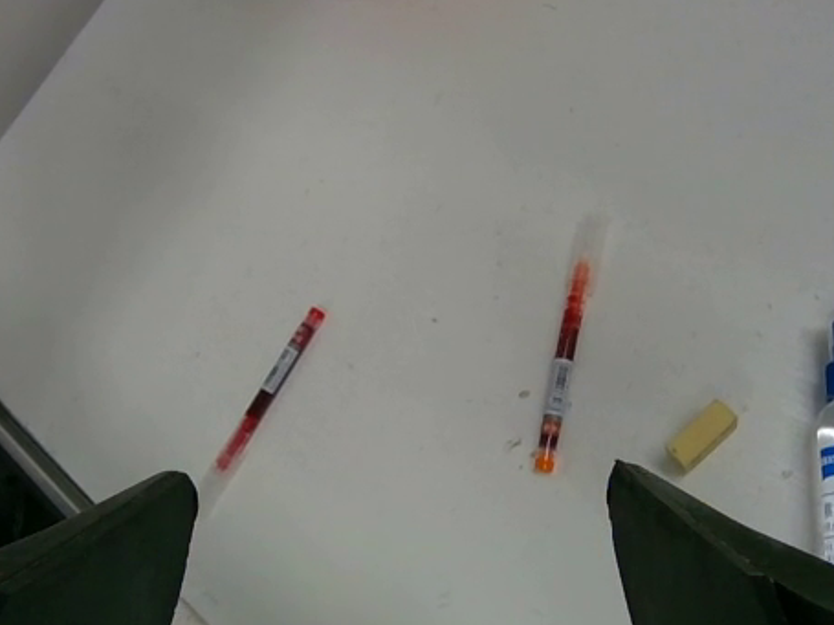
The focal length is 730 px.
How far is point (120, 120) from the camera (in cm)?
56.8
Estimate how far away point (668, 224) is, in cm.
38.0
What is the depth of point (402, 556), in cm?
37.8
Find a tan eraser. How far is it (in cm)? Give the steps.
Pixel: (712, 426)
Edges: (676, 461), (728, 409)
Size in the image = √((728 - 676)² + (461 - 409)²) = 74 px
Physical size ≈ 3.3 cm
Distance = focal length · physical size / size in the image = 730 · 3.3 / 74 = 32.6 cm
